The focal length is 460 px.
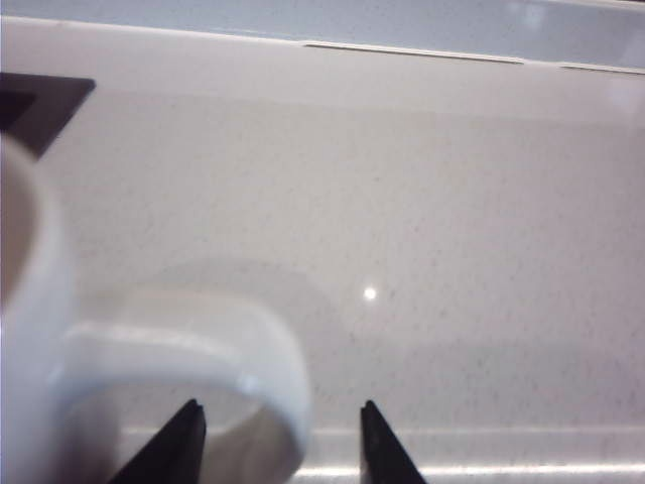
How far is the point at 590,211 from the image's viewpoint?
0.25m

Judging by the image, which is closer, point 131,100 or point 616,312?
point 616,312

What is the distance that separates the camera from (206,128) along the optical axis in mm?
272

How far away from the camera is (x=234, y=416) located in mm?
143

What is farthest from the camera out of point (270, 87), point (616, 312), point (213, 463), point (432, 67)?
point (432, 67)

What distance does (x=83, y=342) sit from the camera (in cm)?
15.7

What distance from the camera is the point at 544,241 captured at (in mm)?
224

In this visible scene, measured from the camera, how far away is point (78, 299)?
0.17 meters

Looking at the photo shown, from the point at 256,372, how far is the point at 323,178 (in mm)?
121

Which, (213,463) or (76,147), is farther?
(76,147)

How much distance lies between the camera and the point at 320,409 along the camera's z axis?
14.8cm

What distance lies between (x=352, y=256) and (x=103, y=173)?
13.2cm

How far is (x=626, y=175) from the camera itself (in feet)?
0.91

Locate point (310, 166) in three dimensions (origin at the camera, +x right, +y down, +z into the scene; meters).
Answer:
(-0.010, -0.041, 0.253)

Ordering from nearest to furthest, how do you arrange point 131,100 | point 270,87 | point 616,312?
1. point 616,312
2. point 131,100
3. point 270,87

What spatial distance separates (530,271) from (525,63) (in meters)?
0.28

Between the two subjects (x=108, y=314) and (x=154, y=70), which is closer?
(x=108, y=314)

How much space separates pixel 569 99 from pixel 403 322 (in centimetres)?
27.8

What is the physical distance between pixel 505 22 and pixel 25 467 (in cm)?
42.7

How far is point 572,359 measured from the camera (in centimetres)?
17.3

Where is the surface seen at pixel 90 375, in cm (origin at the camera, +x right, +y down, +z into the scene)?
(-7.6, 4.3, 14.8)

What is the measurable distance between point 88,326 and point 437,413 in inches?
4.89

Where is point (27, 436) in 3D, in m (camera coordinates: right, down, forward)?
(-0.087, 0.056, 0.132)
